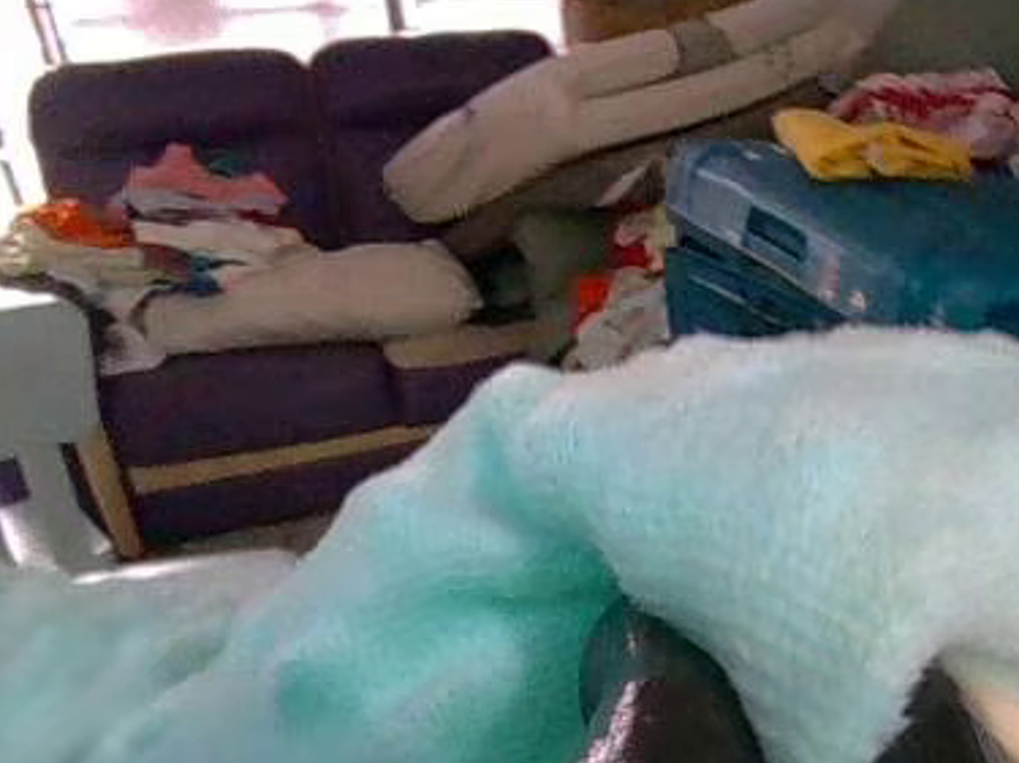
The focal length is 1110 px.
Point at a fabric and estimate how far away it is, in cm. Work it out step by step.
Location: (838, 150)
Opposite edges: (786, 143), (963, 143)
Apparent size = 963 - 786 = 177 px
Actual size ≈ 19.3 cm
Depth = focal length * actual size / apparent size = 1110 * 19.3 / 177 = 121.0 cm
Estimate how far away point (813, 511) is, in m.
0.07
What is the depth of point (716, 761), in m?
0.06
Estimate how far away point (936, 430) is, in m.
0.08
